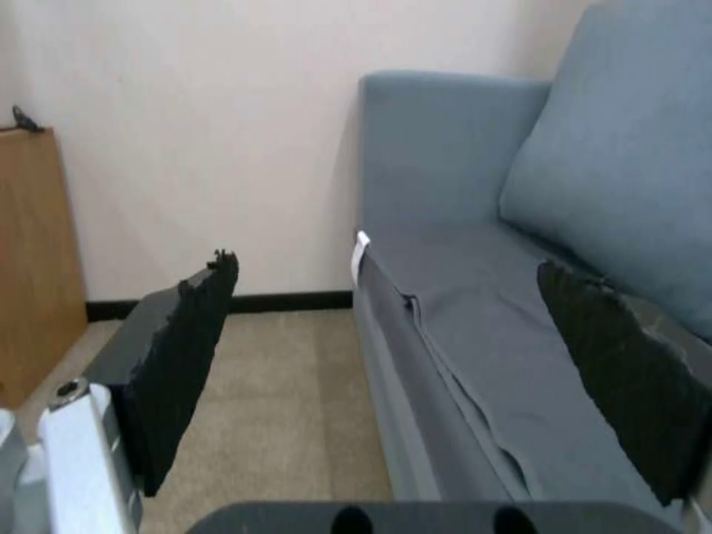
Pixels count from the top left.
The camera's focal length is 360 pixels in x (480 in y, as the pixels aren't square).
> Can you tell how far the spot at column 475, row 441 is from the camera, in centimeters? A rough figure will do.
35 cm
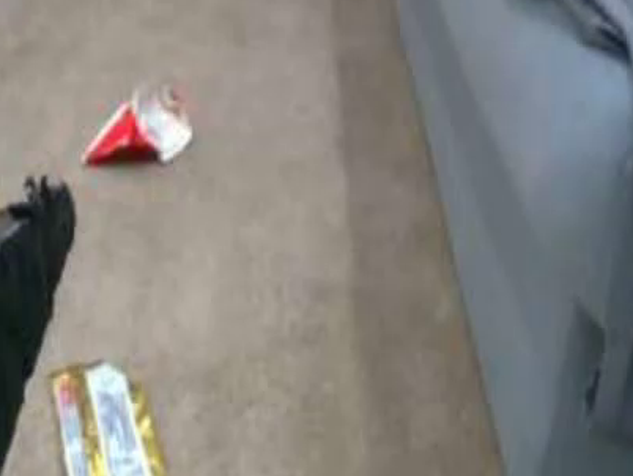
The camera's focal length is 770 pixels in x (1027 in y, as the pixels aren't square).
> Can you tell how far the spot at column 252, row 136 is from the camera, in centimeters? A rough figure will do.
106 cm
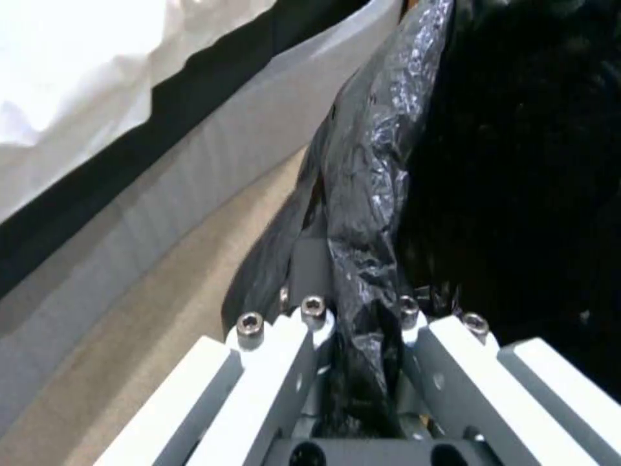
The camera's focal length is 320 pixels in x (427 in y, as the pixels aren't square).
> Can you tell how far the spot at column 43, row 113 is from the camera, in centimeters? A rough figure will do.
26 cm
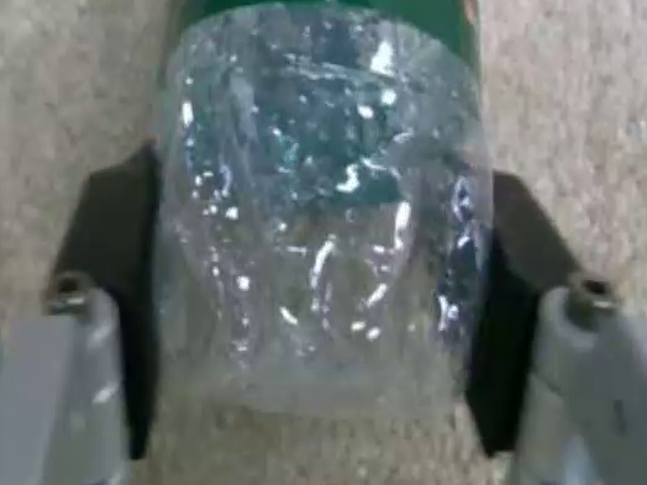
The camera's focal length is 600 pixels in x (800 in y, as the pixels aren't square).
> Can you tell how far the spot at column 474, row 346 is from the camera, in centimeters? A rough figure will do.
11 cm
